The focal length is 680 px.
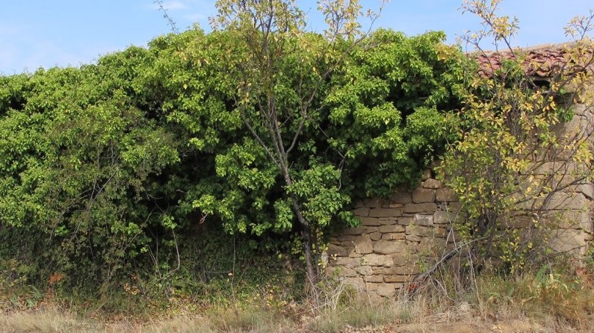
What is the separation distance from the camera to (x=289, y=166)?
33.9 feet

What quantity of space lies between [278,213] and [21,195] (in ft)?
14.1

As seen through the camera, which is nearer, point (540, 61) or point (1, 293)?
point (540, 61)

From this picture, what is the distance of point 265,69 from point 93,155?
10.3 feet

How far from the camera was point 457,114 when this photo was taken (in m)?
9.78

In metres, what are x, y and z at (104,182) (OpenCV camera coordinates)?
(-3.00, 0.25, 10.50)

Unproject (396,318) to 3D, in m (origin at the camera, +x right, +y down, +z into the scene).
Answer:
(1.26, 1.94, 8.90)

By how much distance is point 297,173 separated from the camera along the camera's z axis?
1011 cm

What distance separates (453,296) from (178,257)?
434 cm

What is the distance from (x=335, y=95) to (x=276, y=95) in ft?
2.78

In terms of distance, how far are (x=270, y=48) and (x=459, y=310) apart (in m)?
4.26

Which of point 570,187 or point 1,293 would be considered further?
point 1,293

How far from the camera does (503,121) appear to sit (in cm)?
909

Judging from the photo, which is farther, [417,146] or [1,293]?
[1,293]

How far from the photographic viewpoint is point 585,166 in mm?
9606

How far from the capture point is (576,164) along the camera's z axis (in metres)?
9.54

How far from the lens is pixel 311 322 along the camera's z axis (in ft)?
29.6

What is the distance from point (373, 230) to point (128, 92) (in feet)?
14.9

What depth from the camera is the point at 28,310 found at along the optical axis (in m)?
11.0

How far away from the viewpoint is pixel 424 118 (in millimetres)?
9658

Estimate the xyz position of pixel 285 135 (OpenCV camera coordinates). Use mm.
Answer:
(-185, -471, 10381)
